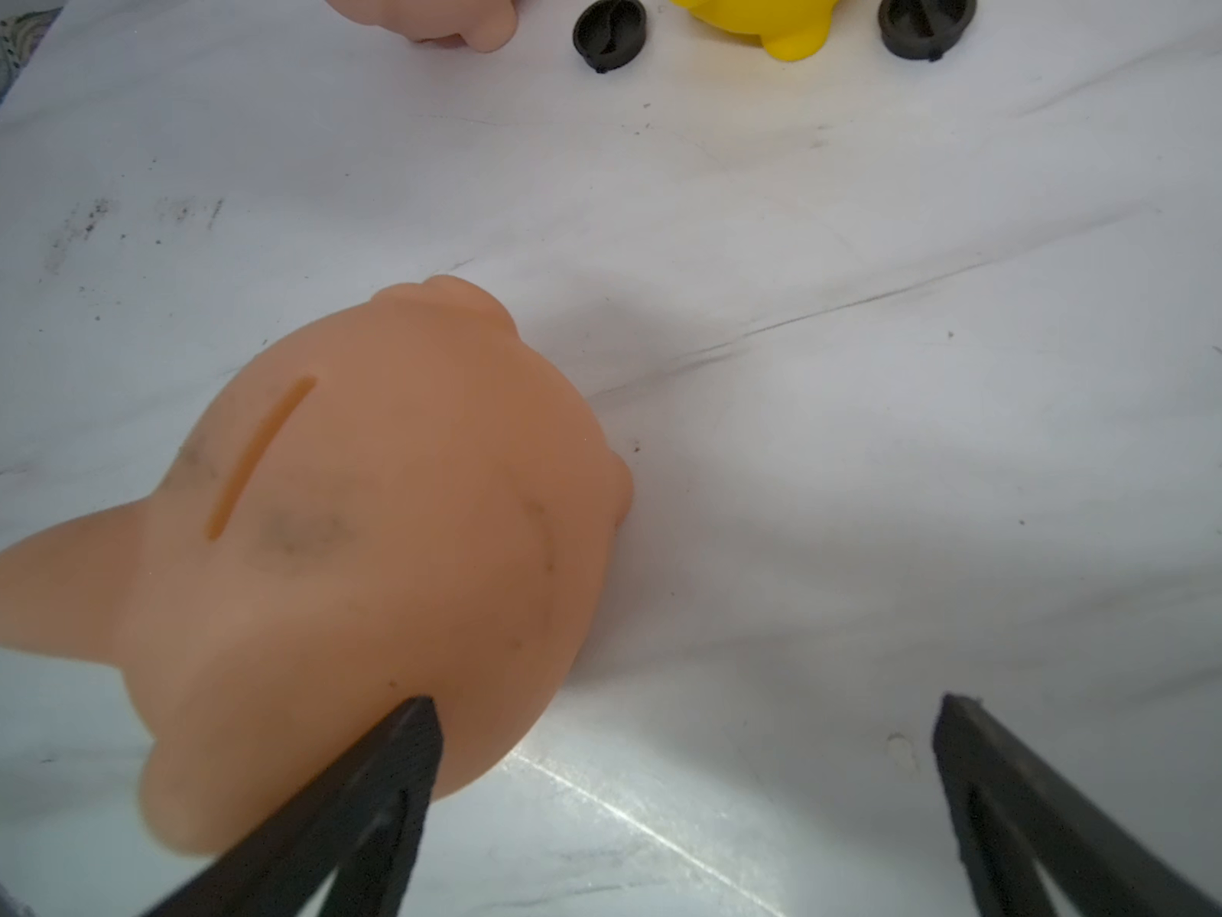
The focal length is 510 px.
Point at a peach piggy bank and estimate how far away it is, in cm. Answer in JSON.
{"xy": [360, 552], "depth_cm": 8.4}
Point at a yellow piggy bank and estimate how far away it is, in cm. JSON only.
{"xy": [784, 33], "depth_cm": 20.5}
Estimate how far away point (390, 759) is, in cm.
8.2
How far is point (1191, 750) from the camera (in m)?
0.133
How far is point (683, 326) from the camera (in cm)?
19.7
